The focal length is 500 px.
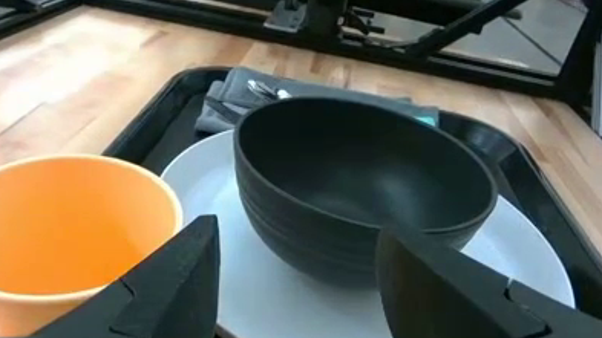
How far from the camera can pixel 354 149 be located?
35.2cm

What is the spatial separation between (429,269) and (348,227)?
0.15m

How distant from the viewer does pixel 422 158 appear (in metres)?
0.34

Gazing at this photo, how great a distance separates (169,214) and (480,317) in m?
0.14

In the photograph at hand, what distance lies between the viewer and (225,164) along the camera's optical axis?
349mm

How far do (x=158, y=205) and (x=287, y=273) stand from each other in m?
0.10

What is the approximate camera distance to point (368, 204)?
348 mm

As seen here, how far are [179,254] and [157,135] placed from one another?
314mm

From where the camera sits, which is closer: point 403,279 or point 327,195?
point 403,279

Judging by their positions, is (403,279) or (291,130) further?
(291,130)

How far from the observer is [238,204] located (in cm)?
32.0

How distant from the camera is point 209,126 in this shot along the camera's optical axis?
40.3cm

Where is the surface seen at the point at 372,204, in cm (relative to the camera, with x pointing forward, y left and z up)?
(34.8, -4.8, -2.4)

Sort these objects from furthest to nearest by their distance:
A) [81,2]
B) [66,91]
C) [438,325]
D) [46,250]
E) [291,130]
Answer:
1. [81,2]
2. [66,91]
3. [291,130]
4. [46,250]
5. [438,325]

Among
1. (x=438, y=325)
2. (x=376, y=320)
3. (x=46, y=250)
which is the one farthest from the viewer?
(x=376, y=320)

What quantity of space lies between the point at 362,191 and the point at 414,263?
265 mm

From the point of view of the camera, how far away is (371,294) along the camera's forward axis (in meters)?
0.28

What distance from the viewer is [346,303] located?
0.27 m

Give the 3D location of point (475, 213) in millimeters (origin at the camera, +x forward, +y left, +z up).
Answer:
(280, -94, -24)

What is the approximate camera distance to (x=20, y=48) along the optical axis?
19.31 inches

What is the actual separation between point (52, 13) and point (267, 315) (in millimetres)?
539

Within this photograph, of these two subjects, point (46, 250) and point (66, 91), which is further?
point (66, 91)

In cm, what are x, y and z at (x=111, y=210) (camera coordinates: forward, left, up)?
(21.6, 8.5, -1.9)
